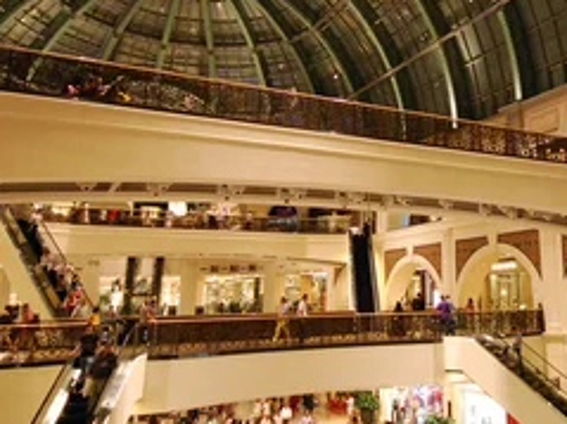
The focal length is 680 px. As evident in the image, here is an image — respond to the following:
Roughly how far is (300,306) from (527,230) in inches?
273

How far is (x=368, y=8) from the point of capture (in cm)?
2604

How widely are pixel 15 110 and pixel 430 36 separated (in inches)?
695

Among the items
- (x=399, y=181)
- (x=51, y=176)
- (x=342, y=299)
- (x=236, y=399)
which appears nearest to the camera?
(x=51, y=176)

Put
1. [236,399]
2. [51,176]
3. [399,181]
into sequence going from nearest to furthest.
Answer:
[51,176] < [399,181] < [236,399]

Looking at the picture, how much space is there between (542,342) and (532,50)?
934cm

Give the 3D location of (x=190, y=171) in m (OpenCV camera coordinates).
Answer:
(-1.29, -0.63, 10.62)

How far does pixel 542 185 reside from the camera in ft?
42.9

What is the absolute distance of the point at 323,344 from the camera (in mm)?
14863

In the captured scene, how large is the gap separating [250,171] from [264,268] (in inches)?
856

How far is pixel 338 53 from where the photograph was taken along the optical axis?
28976 mm

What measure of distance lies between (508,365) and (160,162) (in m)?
8.97

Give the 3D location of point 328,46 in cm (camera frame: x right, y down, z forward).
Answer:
(197, -715, 2883)

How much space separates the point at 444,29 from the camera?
22797mm

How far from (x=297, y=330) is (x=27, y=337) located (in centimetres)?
494

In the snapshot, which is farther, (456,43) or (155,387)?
(456,43)

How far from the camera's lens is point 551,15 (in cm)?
1937

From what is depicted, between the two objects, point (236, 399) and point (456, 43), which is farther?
point (456, 43)

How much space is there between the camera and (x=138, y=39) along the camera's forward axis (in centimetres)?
3272

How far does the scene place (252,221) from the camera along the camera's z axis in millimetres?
26152

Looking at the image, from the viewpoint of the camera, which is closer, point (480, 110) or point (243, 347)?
point (243, 347)

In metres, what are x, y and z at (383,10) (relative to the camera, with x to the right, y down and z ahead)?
(3.85, -7.85, 25.53)

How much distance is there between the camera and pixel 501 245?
19.6 m
